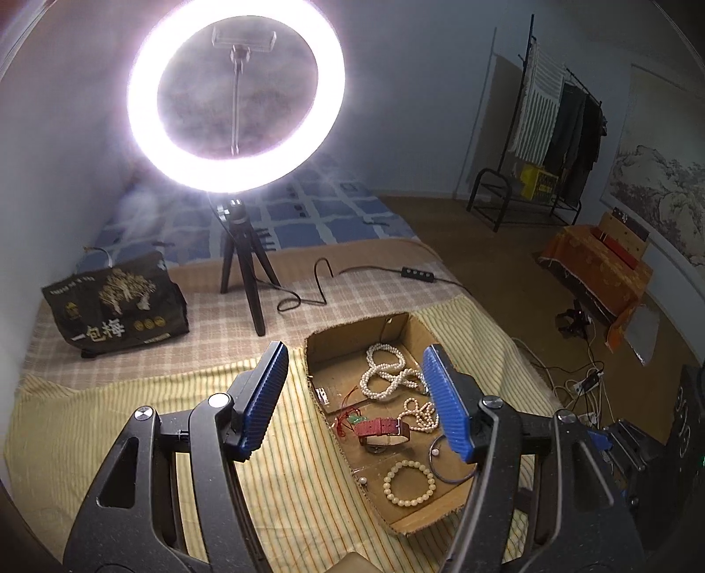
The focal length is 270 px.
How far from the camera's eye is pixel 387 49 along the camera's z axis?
1212 mm

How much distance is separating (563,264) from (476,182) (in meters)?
0.89

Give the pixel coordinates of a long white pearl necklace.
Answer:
[386,373]

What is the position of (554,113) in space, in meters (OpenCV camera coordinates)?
(1.558, -1.267, 1.364)

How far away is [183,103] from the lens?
0.690 feet

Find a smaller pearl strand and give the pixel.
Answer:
(421, 414)

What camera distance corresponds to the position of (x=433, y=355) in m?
0.10

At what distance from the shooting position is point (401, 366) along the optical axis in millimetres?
366

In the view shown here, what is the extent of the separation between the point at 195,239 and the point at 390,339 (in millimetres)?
524

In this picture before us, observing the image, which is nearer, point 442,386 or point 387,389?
point 442,386

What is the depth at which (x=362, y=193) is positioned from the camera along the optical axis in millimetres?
991

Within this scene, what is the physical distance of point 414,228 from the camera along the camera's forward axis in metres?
1.58

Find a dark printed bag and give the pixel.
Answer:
[117, 304]

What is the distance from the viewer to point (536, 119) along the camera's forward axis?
1.36m

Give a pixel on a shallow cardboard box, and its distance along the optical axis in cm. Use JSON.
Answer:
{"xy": [315, 348], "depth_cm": 35.0}

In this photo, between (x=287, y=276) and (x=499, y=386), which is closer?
(x=499, y=386)

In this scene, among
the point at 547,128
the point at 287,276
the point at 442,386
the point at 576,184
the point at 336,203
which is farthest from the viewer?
the point at 576,184

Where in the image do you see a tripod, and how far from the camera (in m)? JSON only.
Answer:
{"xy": [236, 95], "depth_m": 0.234}

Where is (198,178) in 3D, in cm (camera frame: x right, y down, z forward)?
(-18.5, -12.0, 27.4)

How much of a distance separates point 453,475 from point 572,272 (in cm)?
157.7

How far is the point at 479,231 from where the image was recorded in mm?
1683

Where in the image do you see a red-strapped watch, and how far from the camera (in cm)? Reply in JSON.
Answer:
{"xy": [384, 432], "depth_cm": 24.7}

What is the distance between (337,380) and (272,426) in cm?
10.8
